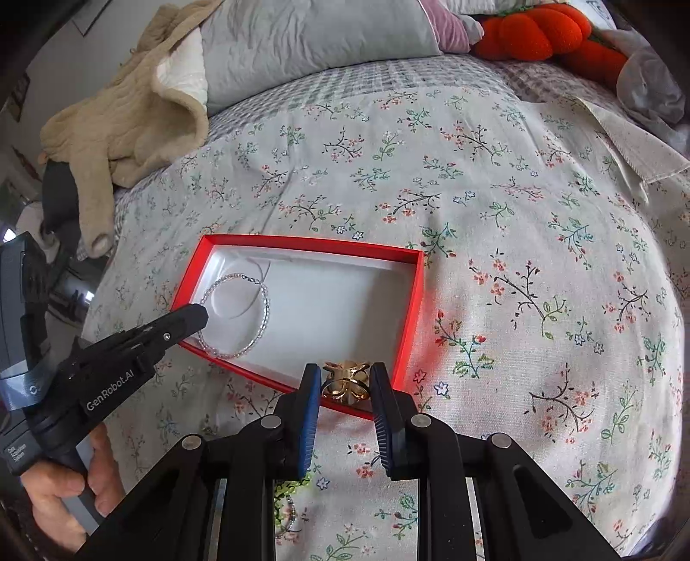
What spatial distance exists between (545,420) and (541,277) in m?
0.103

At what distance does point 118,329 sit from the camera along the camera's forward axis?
0.995 feet

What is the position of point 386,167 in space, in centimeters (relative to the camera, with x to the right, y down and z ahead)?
(4.6, -15.6, 27.3)

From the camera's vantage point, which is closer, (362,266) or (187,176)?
(362,266)

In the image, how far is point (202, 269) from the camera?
20.3 centimetres

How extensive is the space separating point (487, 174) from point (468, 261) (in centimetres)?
12.9

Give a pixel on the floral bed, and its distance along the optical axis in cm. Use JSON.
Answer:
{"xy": [517, 216], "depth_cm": 18.1}

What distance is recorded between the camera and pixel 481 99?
9.31 inches

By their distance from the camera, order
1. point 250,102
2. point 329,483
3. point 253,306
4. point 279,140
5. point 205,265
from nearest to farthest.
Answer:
point 329,483 < point 253,306 < point 205,265 < point 279,140 < point 250,102

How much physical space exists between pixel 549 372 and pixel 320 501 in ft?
0.580

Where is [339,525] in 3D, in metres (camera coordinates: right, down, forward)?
(-0.005, 0.149, 0.134)

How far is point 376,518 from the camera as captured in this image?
5.14 inches

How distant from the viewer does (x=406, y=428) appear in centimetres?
7.5

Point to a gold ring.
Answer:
[345,381]

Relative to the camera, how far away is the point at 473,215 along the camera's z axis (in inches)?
7.67

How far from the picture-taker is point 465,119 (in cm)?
24.0

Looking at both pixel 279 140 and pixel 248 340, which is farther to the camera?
pixel 279 140

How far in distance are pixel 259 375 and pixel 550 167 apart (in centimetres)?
34.8

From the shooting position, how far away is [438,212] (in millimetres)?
207
